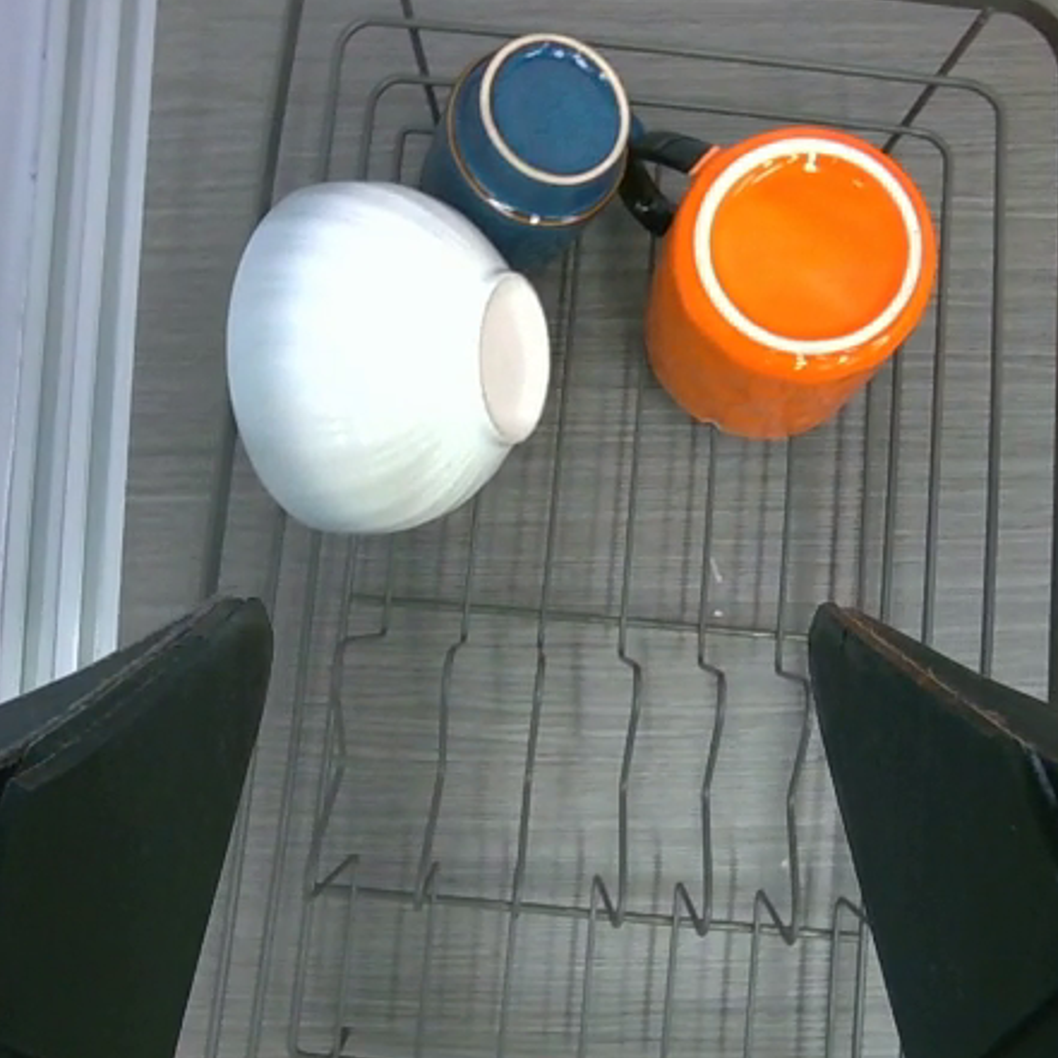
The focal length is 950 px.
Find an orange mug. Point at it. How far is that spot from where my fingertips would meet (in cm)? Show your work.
Where the fingertips would meet: at (537, 619), depth ≈ 14.9 cm
Orange mug: at (792, 281), depth ≈ 28.7 cm
Forward = object depth - fingertip depth = 28.7 - 14.9 = 13.8 cm
Right of the fingertips ≈ 7.5 cm
Down from the fingertips ≈ -8.6 cm
Total distance = √(forward² + right² + down²) = √(13.8² + 7.5² + (-8.6)²) = 17.9 cm
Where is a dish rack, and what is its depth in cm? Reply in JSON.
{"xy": [538, 840], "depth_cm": 37.0}
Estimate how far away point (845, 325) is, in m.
0.284
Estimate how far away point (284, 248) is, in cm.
27.2
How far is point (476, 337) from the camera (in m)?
0.277
